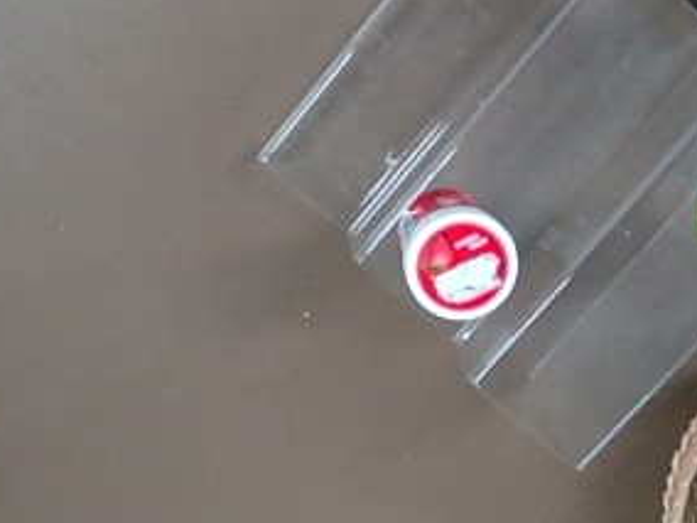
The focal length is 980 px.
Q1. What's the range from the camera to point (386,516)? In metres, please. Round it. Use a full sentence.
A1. The range from the camera to point (386,516) is 0.67 metres.

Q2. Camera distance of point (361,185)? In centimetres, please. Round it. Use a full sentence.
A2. In this image, the depth of point (361,185) is roughly 62 centimetres.

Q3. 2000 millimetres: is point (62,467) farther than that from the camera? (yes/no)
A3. No.

